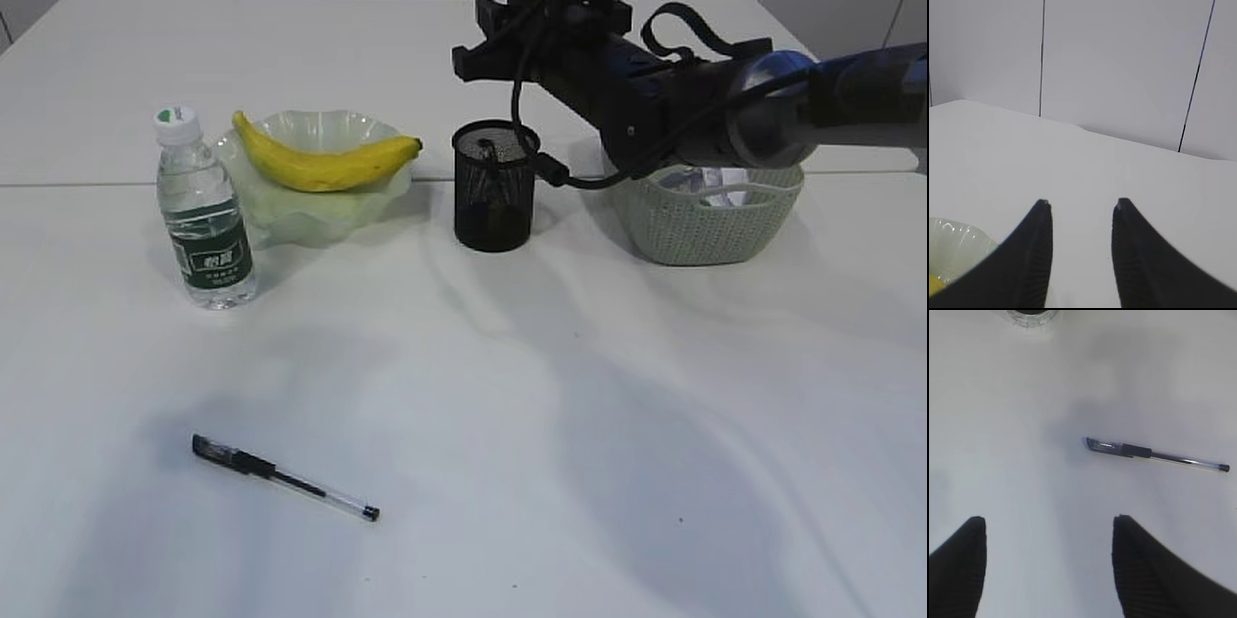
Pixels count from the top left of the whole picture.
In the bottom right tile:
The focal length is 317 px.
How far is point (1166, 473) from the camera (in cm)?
33.1
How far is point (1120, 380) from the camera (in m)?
0.353
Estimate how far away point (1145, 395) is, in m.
0.350
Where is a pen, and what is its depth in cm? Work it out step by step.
Location: (1157, 453)
Opposite edges: (1084, 443), (1229, 467)
Span in the image = sqrt((1229 - 1084)**2 + (467 - 443)**2) = 147 px
Physical span ~ 15.2 cm
Depth = focal length * physical span / span in the image = 317 * 15.2 / 147 = 32.8 cm
